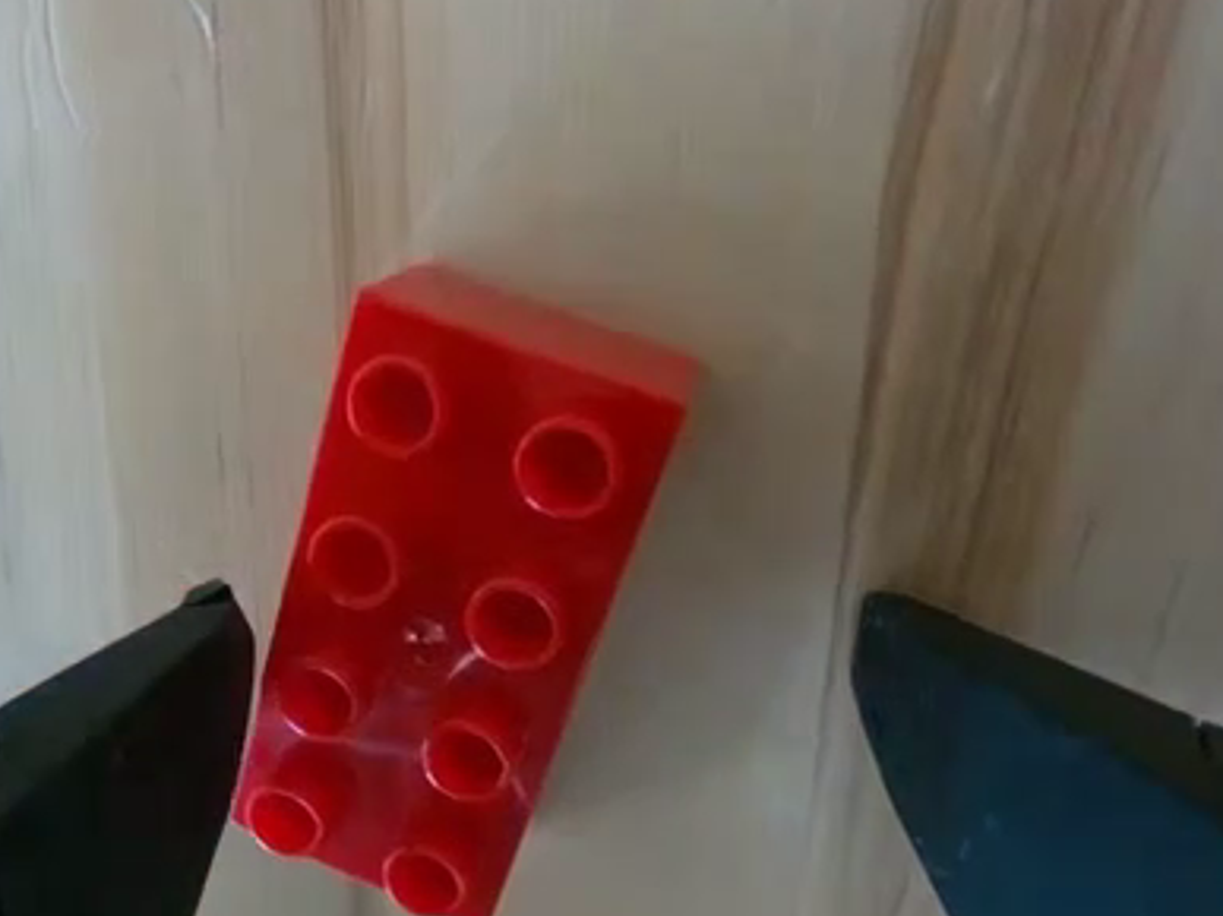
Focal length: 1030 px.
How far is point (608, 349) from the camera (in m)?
0.098
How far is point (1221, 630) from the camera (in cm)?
10.1
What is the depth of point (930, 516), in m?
0.104
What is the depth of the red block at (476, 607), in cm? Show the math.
Real size ≈ 2.9 cm
Edge pixels: (299, 543), (590, 649)
Size in pixels = √((590 − 299)² + (649 − 543)²) = 310 px
Depth = focal length × real size ÷ size in pixels = 1030 × 2.9 ÷ 310 = 9.6 cm
